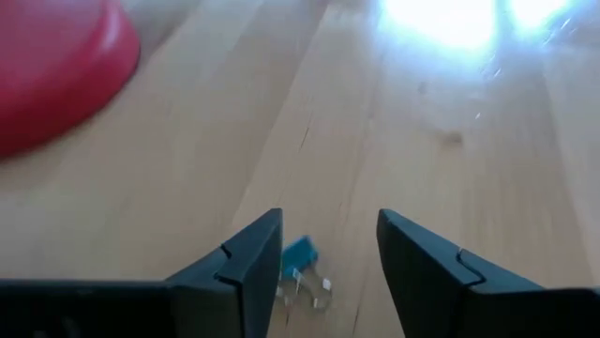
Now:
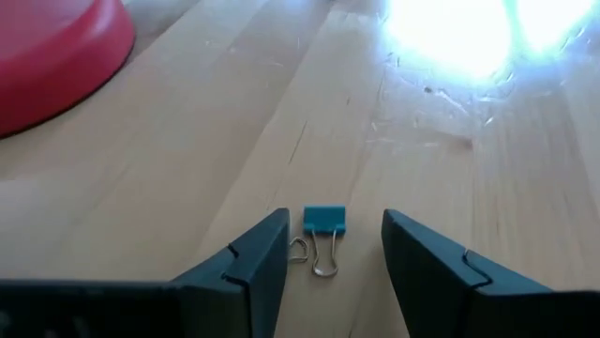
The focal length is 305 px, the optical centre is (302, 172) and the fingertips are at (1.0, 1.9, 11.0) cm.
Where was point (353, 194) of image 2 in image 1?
[353, 196]
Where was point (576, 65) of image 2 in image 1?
[558, 58]
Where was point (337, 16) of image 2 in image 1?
[332, 15]
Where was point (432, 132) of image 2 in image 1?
[425, 129]
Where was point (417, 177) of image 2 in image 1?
[411, 175]
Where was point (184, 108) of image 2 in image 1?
[194, 114]
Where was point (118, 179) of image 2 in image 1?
[138, 187]
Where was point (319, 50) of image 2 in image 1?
[316, 51]
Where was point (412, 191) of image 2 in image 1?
[406, 188]
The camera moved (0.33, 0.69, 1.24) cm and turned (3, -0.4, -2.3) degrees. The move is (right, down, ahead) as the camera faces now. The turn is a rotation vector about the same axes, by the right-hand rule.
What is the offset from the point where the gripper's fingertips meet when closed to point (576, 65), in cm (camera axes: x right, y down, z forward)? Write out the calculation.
Same point in image 1: (558, 58)
Lens distortion: small
Without the rotation = (558, 58) rotated by (-3, 0.4, 2.3) degrees = (561, 85)
Parallax in y = 85 − 65 = 20 px
Pixels from centre = 85 − 172 = -87 px
Depth = (focal length × move down − pixels from centre × move ahead) ÷ parallax = (305 × 0.69 − (-87) × 1.24) ÷ 20 = (210.45 − (-107.88)) ÷ 20 = 318.33 ÷ 20 = 15.9 cm
Right of the camera ≈ 14.5 cm
Down from the camera ≈ -5.7 cm
Offset = (right, down, depth) − fingertips = (14.5, -5.7, 15.9) − (1.0, 1.9, 11.0) = (13.5, -7.6, 4.9) cm
Between the fingers? no
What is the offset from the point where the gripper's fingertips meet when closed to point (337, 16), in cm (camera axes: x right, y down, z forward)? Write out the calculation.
Same point in image 1: (332, 15)
Lens distortion: small
Without the rotation = (332, 15) rotated by (-3, 0.4, 2.3) degrees = (339, 36)
Parallax in y = 36 − 16 = 20 px
Pixels from centre = 36 − 172 = -136 px
Depth = (focal length × move down − pixels from centre × move ahead) ÷ parallax = (305 × 0.69 − (-136) × 1.24) ÷ 20 = (210.45 − (-168.64)) ÷ 20 = 379.09 ÷ 20 = 19.0 cm
Right of the camera = (x − centre x) × depth ÷ focal length = (337 − 302) × 19.0 ÷ 305 = 2.2 cm
Down from the camera = (y − centre y) × depth ÷ focal length = (16 − 172) × 19.0 ÷ 305 = -9.7 cm
Offset = (right, down, depth) − fingertips = (2.2, -9.7, 19.0) − (1.0, 1.9, 11.0) = (1.2, -11.6, 8.0) cm
Between the fingers? no
